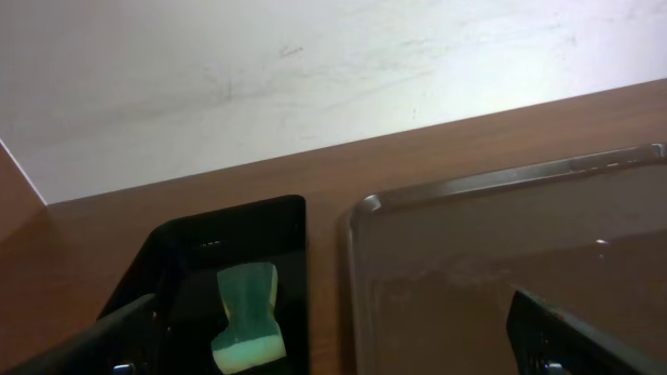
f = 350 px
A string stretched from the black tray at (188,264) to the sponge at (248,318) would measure 17 cm.
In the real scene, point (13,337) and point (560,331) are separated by 50 cm, point to point.
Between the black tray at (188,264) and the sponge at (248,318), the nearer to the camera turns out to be the sponge.
